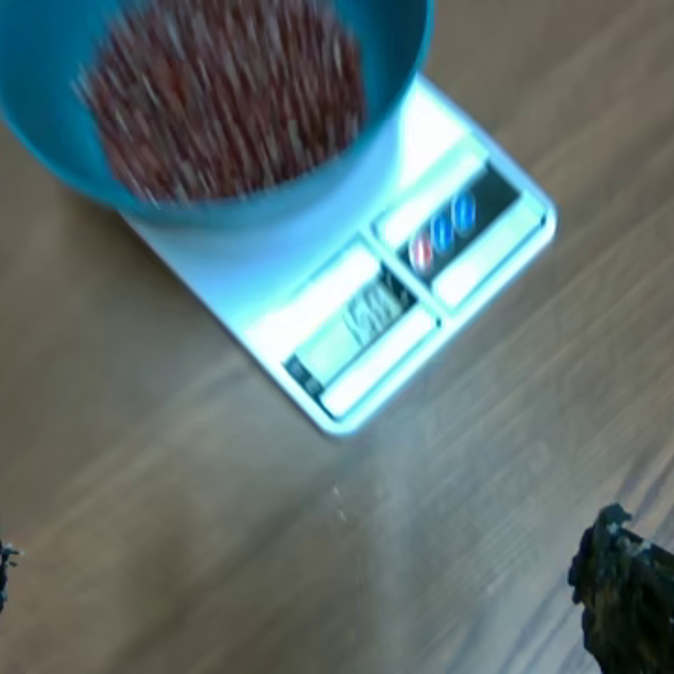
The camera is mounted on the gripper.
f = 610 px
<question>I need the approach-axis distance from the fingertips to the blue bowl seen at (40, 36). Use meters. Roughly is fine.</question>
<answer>About 0.21 m</answer>
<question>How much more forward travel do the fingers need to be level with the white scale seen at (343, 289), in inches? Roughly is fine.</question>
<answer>About 8 in</answer>
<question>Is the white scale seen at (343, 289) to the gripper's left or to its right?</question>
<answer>Right</answer>
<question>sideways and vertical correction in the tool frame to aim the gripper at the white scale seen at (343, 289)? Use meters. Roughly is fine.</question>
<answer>Right by 0.02 m and down by 0.03 m</answer>
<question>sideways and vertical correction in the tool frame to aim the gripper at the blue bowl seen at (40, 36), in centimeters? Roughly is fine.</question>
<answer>Left by 11 cm and up by 7 cm</answer>
